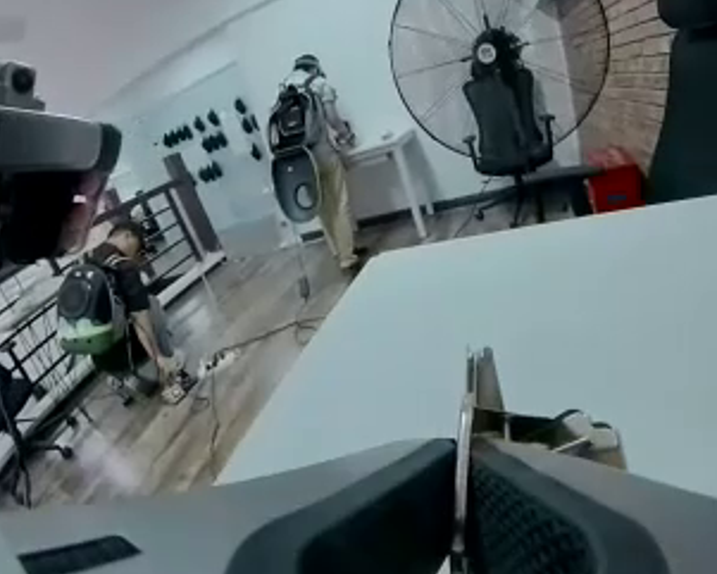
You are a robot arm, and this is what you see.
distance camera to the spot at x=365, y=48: 8.2 feet
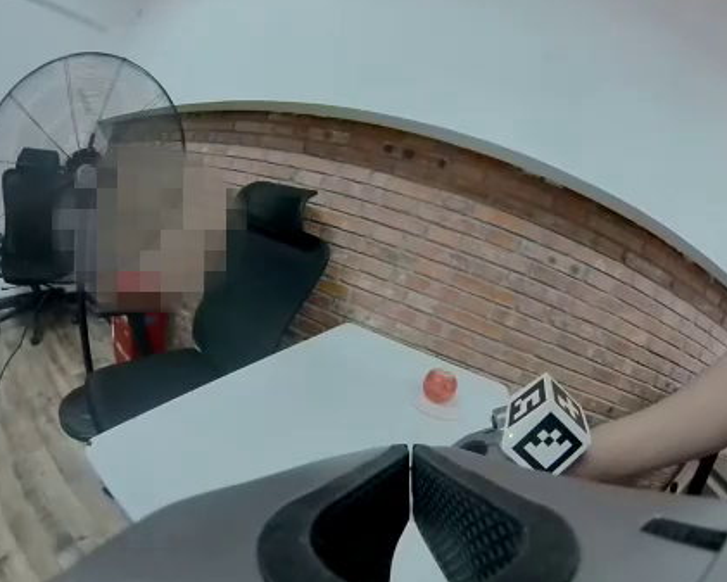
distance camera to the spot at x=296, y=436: 1.2 feet
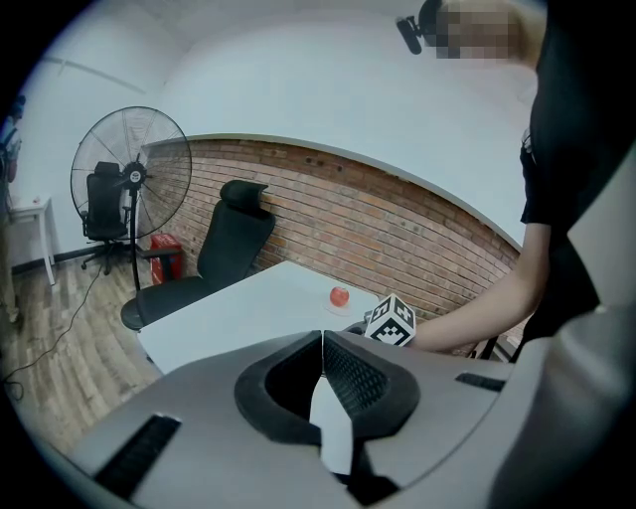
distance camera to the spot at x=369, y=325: 0.8 feet
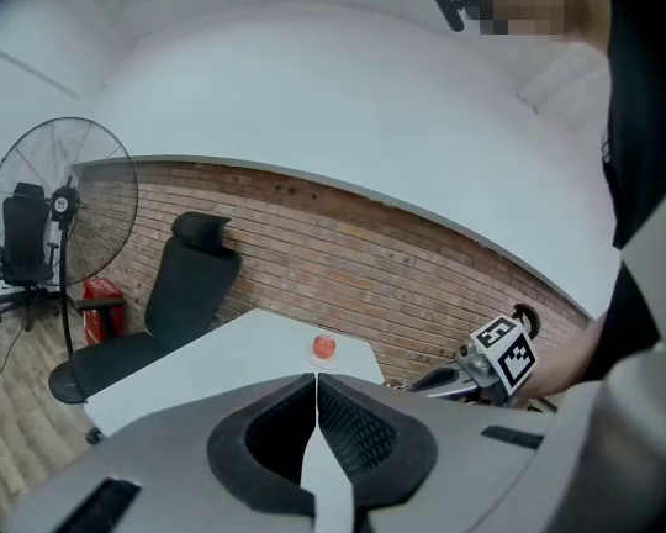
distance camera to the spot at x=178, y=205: 2.8 feet
